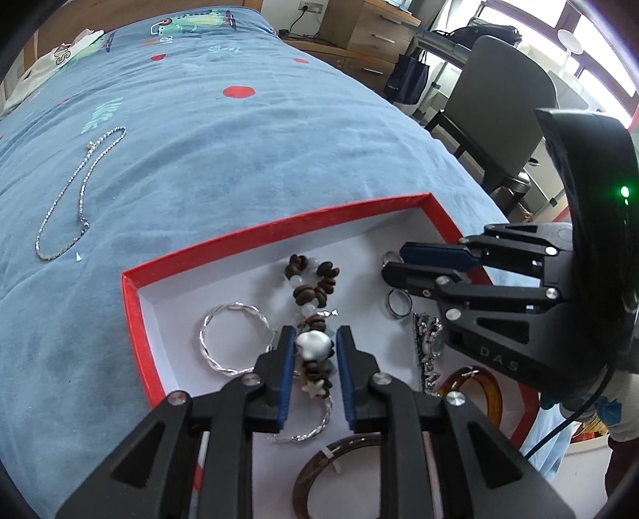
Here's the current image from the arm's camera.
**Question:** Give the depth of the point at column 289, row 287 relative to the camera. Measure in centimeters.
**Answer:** 13.8 centimeters

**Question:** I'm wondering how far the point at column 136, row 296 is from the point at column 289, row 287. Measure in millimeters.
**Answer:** 83 millimeters

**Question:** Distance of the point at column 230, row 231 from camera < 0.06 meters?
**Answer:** nope

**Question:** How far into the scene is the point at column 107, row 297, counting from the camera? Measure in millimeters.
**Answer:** 102 millimeters

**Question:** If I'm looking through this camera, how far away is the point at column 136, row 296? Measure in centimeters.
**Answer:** 9.2 centimeters

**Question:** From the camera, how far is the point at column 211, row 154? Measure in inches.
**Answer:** 7.1 inches

